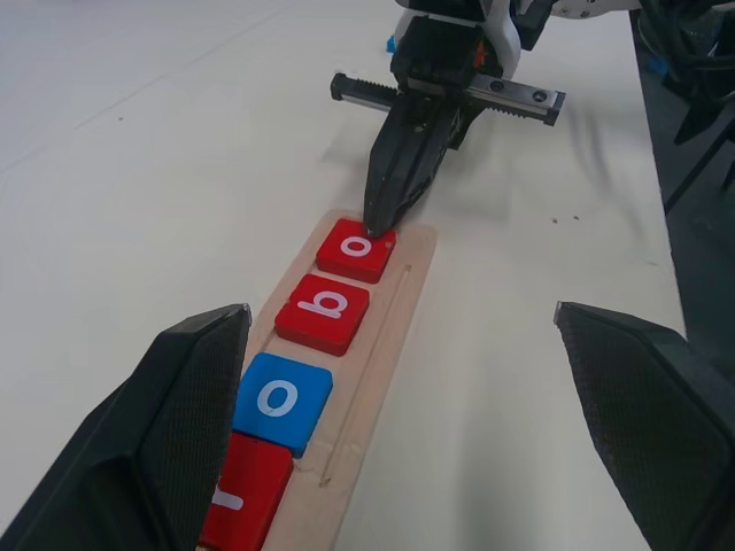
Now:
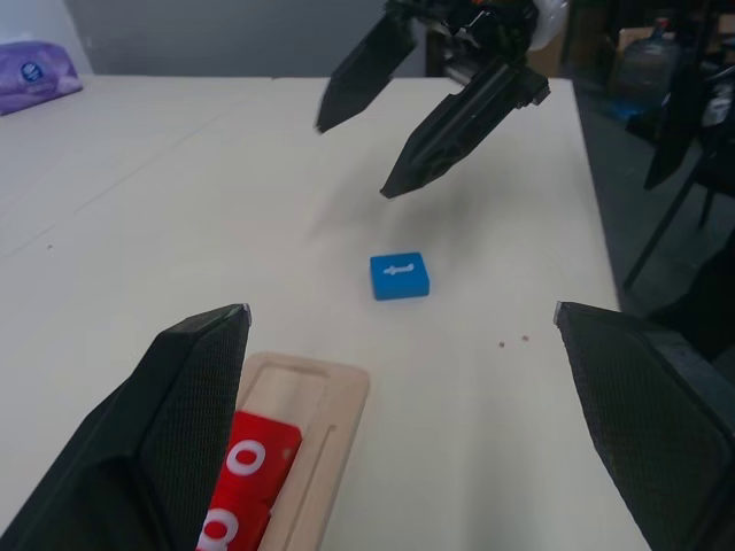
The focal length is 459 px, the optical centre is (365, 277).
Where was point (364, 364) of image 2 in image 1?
[430, 229]
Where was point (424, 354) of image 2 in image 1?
[484, 225]
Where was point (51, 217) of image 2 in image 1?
[119, 94]
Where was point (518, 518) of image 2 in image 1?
hidden
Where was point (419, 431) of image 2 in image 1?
[482, 280]
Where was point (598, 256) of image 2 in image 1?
[645, 163]
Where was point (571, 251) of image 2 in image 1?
[619, 157]
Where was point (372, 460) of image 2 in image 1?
[442, 298]
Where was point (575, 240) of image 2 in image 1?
[624, 148]
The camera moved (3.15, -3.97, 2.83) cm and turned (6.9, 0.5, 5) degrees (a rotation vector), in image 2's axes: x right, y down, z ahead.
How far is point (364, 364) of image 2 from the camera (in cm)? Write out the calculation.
Match in image 1: (430, 229)
Lens distortion: small
With the camera's turn undone = (430, 229) rotated by (-6.9, -0.5, -5) degrees = (424, 279)
Disparity in y = 279 - 364 = -85 px
Pixels from centre = 279 - 277 = 2 px
Depth = (focal length * move down - pixels from centre * move ahead) / disparity = (459 * (-3.97) - 2 * 2.83) / (-85) = (-1822.23 - 5.66) / (-85) = -1827.89 / (-85) = 21.5 cm
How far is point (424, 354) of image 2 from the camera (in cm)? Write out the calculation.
Match in image 1: (484, 225)
Lens distortion: small
With the camera's turn undone = (484, 225) rotated by (-6.9, -0.5, -5) degrees = (476, 271)
Disparity in y = 271 - 354 = -83 px
Pixels from centre = 271 - 277 = -6 px
Depth = (focal length * move down - pixels from centre * move ahead) / disparity = (459 * (-3.97) - (-6) * 2.83) / (-83) = (-1822.23 - (-16.98)) / (-83) = -1805.25 / (-83) = 21.8 cm
